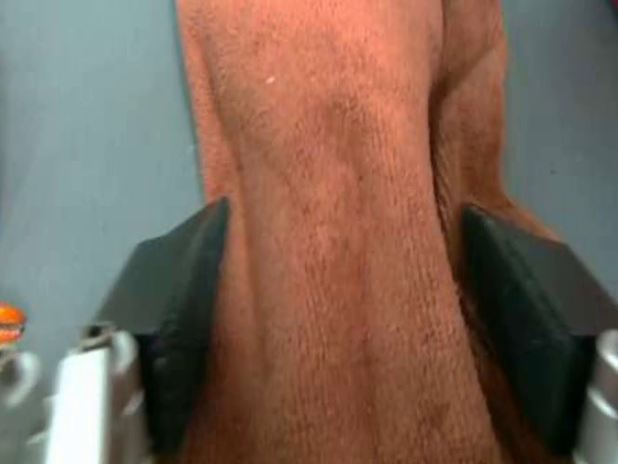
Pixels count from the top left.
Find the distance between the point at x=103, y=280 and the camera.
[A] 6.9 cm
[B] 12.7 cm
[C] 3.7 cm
[B]

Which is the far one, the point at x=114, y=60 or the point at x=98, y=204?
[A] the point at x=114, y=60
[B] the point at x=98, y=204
[A]

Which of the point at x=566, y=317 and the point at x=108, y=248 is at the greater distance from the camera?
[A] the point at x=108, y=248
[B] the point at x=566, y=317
[A]

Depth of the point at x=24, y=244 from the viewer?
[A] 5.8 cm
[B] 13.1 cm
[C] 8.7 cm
[B]

